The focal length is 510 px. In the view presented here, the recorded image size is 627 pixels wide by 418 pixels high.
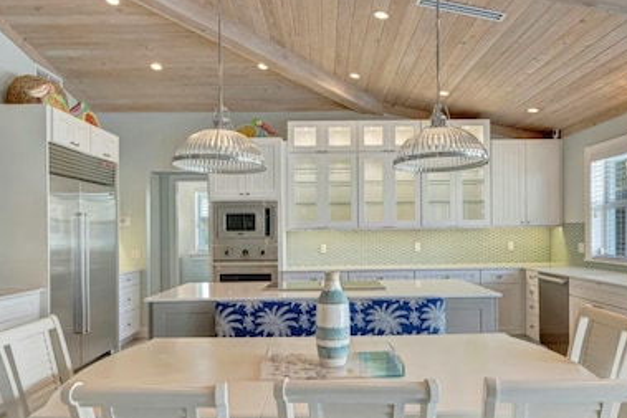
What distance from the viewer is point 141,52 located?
208 inches

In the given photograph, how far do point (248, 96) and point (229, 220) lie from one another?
1.55 m

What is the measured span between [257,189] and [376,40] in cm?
207

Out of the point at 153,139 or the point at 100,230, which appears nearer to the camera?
the point at 100,230

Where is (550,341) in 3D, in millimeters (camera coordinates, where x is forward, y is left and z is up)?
(4781, -2288, -1282)

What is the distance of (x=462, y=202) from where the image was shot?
562 cm

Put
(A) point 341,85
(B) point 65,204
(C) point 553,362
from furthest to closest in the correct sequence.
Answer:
(A) point 341,85, (B) point 65,204, (C) point 553,362

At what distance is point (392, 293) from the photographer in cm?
316

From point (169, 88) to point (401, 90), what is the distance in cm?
259

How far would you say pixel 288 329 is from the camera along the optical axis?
3049 millimetres

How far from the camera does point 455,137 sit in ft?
7.22

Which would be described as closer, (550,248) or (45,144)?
(45,144)

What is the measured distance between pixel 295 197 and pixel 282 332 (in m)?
2.76

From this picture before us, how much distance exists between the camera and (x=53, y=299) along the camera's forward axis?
4.09 metres

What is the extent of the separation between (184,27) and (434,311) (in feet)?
11.5

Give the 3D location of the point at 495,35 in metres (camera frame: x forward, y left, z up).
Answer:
(3.56, -1.26, 1.19)

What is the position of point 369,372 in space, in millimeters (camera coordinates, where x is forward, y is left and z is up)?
(1785, -202, -587)

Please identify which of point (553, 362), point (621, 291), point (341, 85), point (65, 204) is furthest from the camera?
point (341, 85)

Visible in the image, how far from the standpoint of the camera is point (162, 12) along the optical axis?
4404 mm

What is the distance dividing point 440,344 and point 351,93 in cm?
378

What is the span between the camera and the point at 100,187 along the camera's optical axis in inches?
196

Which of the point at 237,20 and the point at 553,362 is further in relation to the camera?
the point at 237,20

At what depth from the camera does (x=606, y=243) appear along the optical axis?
4.89m
